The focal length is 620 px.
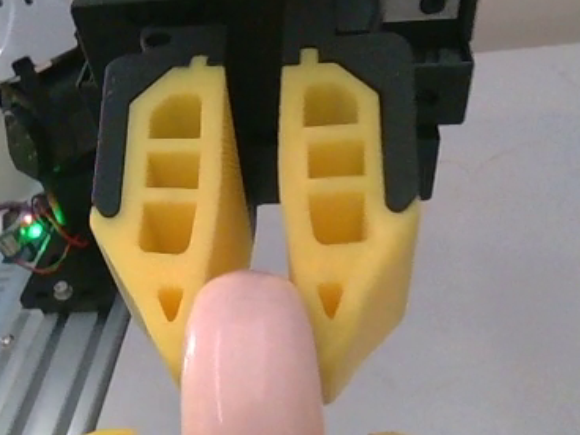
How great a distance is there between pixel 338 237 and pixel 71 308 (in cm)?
34.8

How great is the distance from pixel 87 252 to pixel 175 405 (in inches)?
6.06

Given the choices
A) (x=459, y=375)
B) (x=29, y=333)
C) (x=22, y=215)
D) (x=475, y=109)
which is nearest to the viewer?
(x=459, y=375)

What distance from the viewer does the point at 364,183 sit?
0.116 meters

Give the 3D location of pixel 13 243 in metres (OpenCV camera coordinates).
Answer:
(-0.215, 0.020, 0.464)

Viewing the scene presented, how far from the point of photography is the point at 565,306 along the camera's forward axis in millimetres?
380

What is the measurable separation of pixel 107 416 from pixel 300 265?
0.286 meters

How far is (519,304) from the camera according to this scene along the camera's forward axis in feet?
1.262

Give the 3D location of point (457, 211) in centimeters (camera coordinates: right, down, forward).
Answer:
(12.1, -0.4, 46.0)

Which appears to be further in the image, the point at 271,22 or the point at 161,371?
the point at 161,371

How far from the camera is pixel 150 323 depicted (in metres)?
0.109

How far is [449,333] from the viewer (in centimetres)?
37.4

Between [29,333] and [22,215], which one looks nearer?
[29,333]

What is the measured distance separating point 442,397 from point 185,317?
26.6cm

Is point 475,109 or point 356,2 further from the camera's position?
point 475,109

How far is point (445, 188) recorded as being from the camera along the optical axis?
483 millimetres

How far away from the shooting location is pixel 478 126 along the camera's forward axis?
54.5 centimetres

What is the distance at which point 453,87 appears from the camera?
157mm

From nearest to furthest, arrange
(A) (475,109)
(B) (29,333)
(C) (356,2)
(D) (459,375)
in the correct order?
(C) (356,2)
(D) (459,375)
(B) (29,333)
(A) (475,109)

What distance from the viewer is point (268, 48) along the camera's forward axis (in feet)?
0.481

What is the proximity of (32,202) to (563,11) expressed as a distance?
1.916 ft

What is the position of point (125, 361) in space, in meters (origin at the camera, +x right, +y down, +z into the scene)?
(-0.105, 0.092, 0.384)

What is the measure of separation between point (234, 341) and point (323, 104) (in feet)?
0.196
